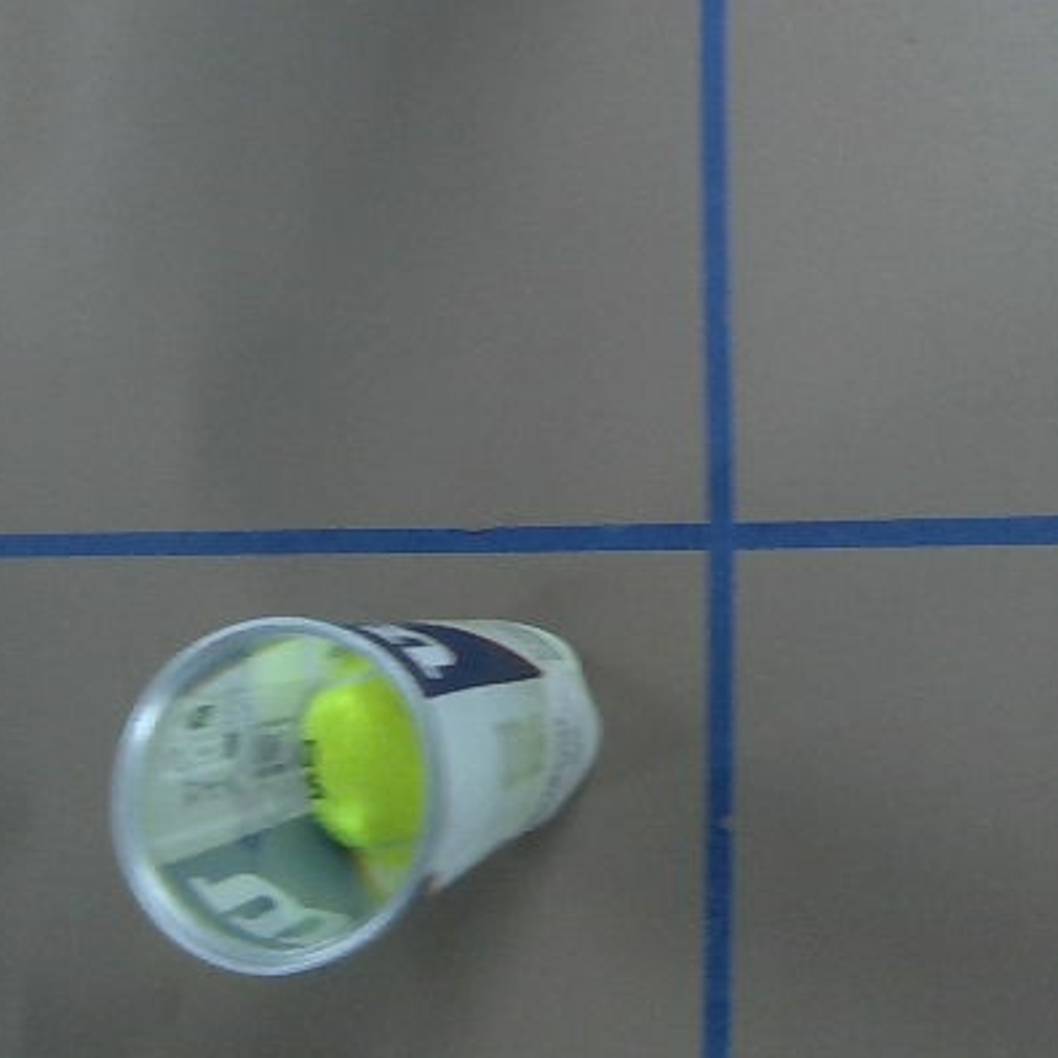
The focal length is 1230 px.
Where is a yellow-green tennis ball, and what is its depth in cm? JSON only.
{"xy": [356, 725], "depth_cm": 34.1}
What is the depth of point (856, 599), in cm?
44.5
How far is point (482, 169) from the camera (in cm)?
50.7
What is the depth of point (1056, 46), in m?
0.45
